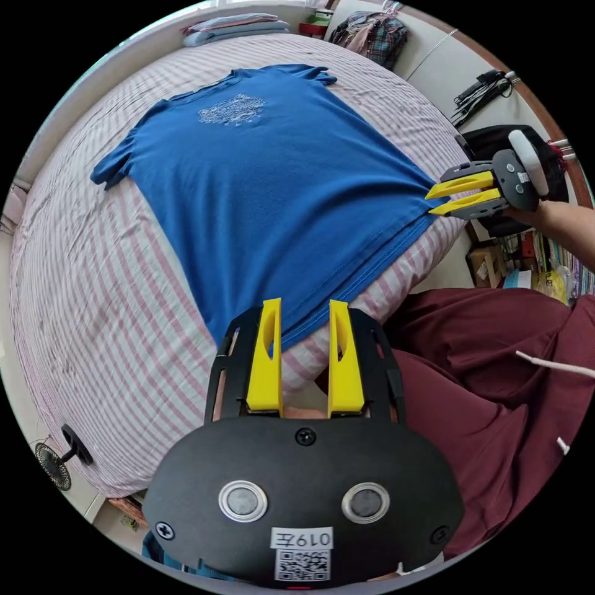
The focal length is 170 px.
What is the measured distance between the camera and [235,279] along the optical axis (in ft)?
0.813

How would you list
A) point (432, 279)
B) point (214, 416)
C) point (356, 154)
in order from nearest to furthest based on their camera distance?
point (214, 416) → point (356, 154) → point (432, 279)

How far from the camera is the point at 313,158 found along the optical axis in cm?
25.5

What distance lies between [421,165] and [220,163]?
478mm

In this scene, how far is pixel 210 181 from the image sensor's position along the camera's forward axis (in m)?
0.234

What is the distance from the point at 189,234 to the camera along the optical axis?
0.235 meters

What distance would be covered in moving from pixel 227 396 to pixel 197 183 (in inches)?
13.03

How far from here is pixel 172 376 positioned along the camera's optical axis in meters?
0.236

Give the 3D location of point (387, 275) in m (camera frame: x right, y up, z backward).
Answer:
(0.148, 0.045, -0.273)

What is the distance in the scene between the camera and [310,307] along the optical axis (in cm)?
25.6

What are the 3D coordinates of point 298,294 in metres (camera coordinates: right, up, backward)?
(-0.002, 0.011, -0.256)

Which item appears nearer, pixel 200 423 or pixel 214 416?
pixel 214 416

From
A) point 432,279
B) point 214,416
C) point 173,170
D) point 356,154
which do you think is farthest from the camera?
point 432,279

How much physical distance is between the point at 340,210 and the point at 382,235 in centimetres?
8.5

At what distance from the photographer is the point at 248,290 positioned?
0.819 feet

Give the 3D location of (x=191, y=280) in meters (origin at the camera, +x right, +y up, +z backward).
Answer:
(-0.167, 0.033, -0.240)

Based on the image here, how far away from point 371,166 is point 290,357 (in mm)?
386

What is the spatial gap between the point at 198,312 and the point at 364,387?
10.14 inches

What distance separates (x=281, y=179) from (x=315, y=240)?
0.123 m

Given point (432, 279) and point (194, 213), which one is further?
point (432, 279)

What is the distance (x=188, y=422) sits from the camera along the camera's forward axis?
23.6cm

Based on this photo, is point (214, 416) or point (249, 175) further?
point (249, 175)

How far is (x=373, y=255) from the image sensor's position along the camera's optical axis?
0.269m
